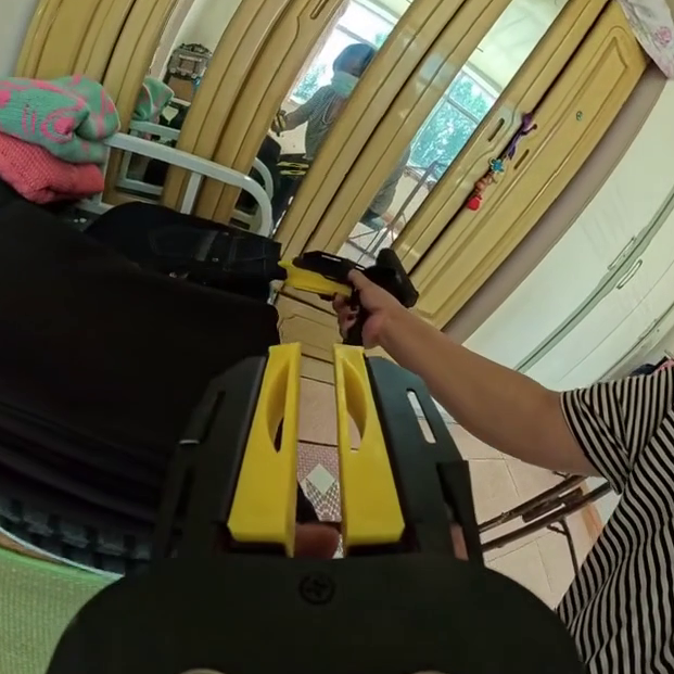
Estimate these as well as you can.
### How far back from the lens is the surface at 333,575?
From the lens, the surface at 333,575 is about 4.7 centimeters away.

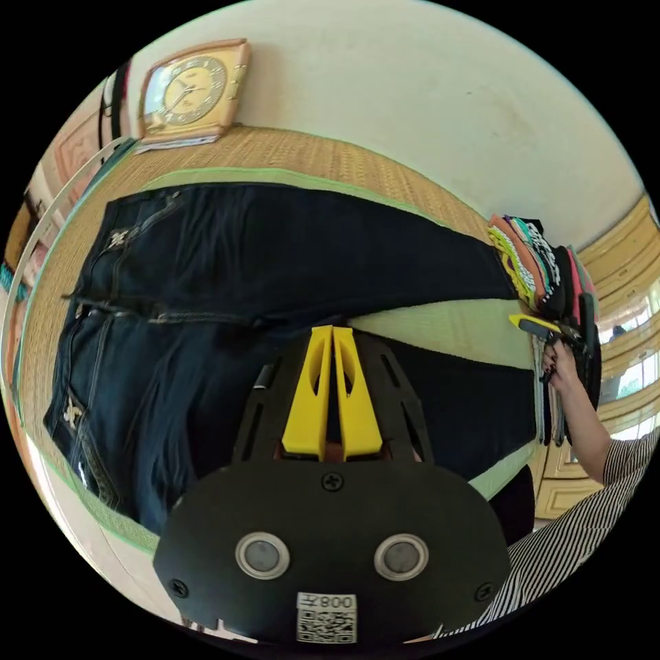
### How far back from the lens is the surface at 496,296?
From the lens, the surface at 496,296 is about 49.4 centimeters away.

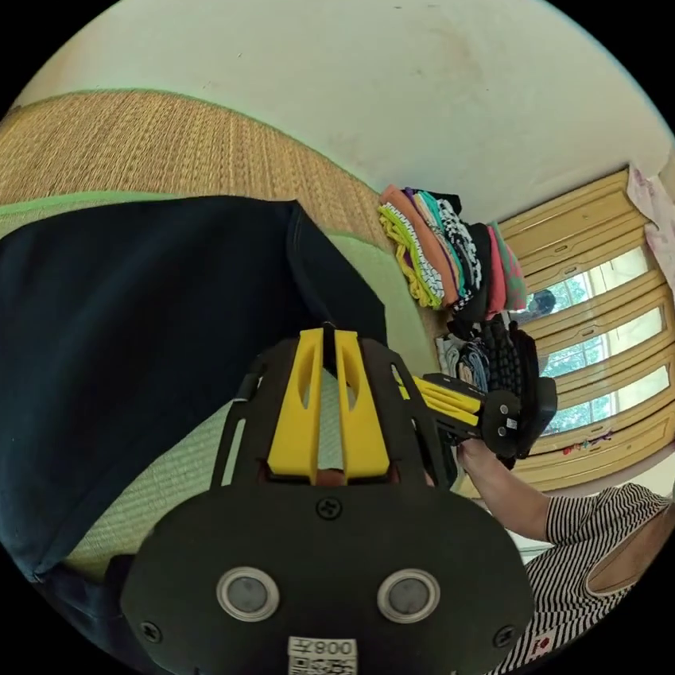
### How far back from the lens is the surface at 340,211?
From the lens, the surface at 340,211 is about 51.6 centimeters away.

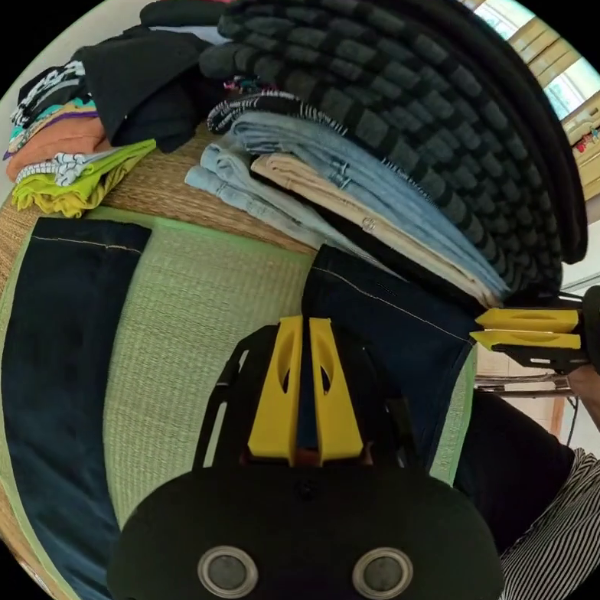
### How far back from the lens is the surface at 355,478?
From the lens, the surface at 355,478 is about 4.3 centimeters away.

